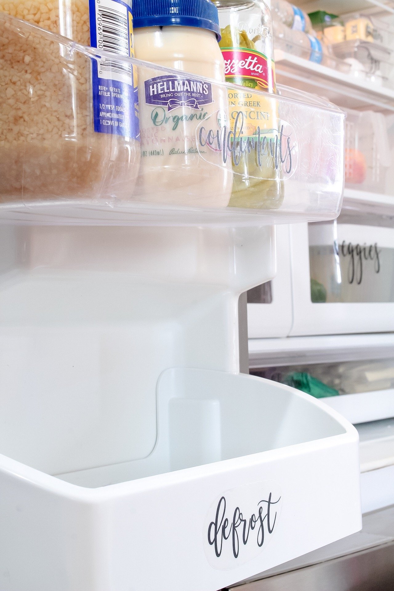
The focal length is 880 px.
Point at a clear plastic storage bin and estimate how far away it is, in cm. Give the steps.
Position in the image: (366, 150)
Opposite edges: (365, 111), (368, 190)
Size in pixels = √((368 − 365)² + (190 − 111)²) = 79 px
True size ≈ 13.0 cm
Depth = focal length × true size / size in pixels = 880 × 13.0 / 79 = 144.8 cm
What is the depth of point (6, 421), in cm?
77.9
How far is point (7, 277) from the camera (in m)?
0.756
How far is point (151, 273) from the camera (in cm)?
81.5
